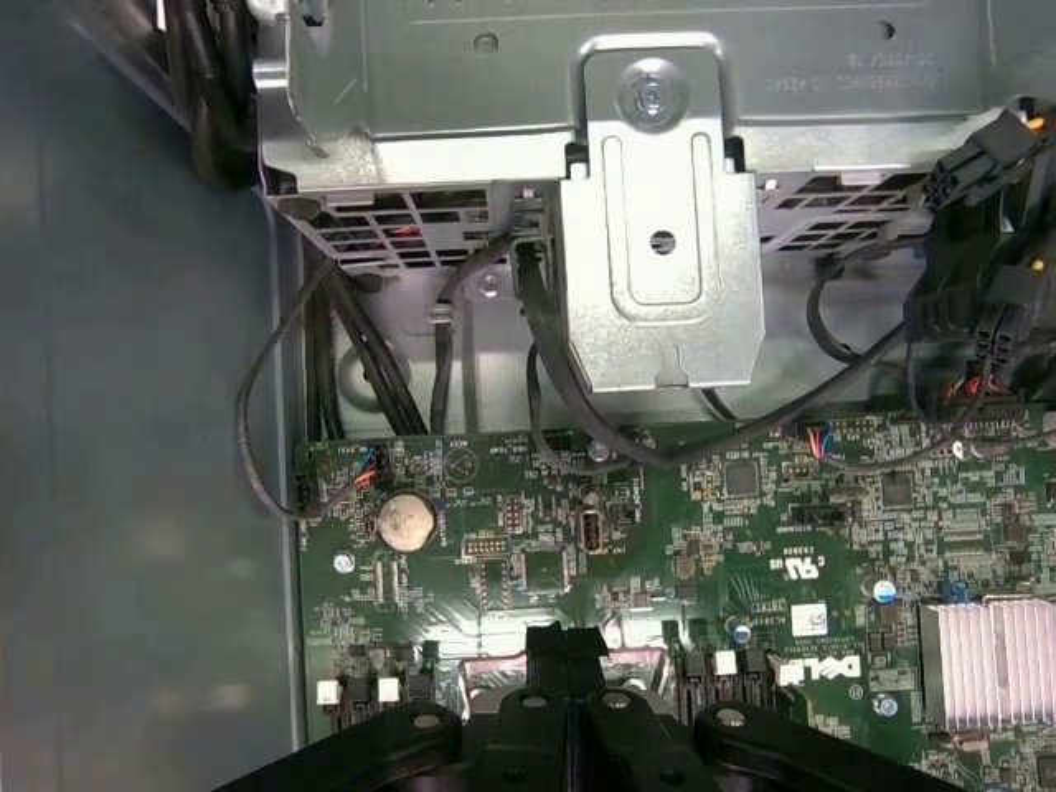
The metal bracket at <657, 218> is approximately 49 millimeters in width.
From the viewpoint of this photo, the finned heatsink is 232 millimeters away.
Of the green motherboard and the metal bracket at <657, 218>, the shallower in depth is the metal bracket.
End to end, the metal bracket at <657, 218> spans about 88 millimeters.
